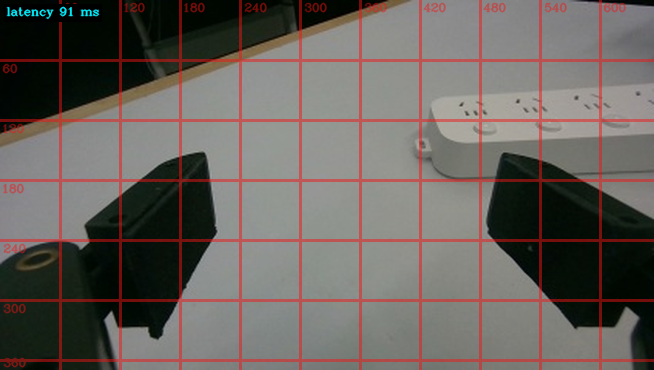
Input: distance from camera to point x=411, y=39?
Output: About 48.9 centimetres.
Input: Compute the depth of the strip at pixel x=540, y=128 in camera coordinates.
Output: About 23.0 centimetres.
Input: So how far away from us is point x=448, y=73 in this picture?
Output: About 38.8 centimetres.
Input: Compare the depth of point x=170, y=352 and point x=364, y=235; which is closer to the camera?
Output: Point x=170, y=352.
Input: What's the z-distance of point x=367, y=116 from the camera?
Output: About 33.4 centimetres.
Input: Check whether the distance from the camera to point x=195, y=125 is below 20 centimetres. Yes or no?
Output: No.
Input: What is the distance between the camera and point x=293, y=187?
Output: About 26.4 centimetres.
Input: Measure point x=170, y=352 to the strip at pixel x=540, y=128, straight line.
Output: About 26.8 centimetres.
